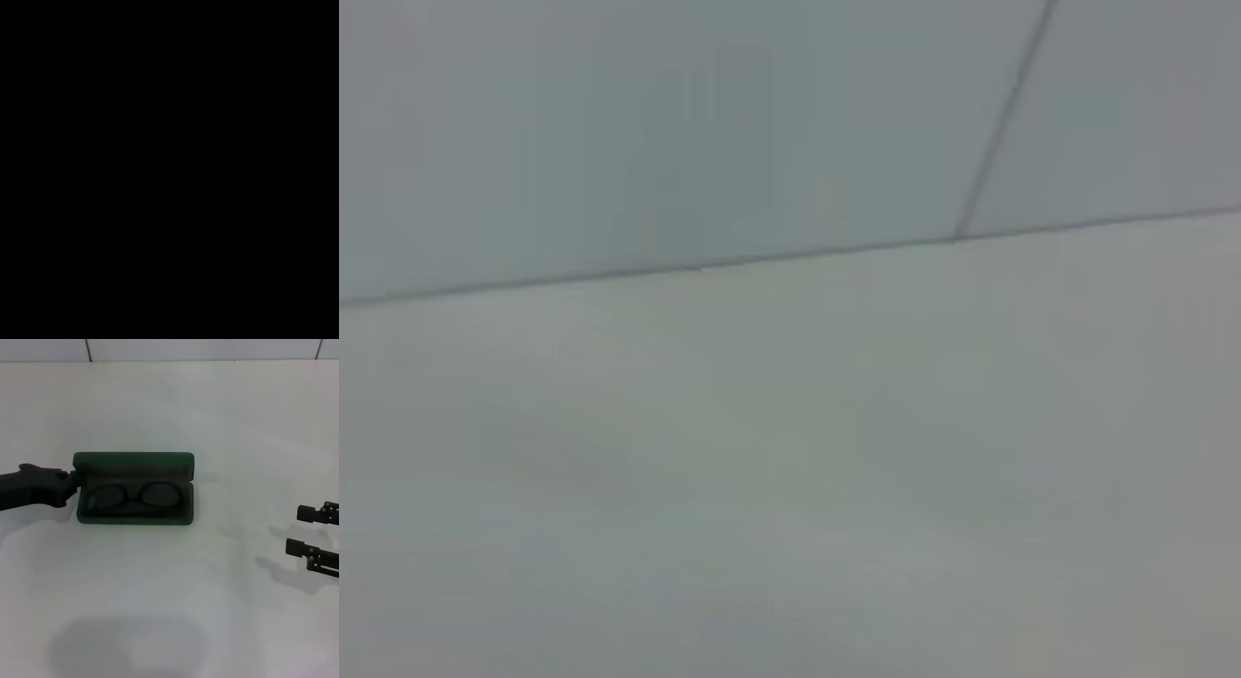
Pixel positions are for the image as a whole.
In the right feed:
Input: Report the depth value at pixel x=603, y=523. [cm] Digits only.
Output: 35.5
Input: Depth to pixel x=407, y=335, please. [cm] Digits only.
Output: 40.3
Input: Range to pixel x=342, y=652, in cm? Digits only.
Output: 29.0
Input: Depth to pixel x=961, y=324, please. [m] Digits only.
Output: 0.522
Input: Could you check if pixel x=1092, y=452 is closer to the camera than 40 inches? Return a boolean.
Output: True
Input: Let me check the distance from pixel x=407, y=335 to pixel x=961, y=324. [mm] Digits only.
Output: 193
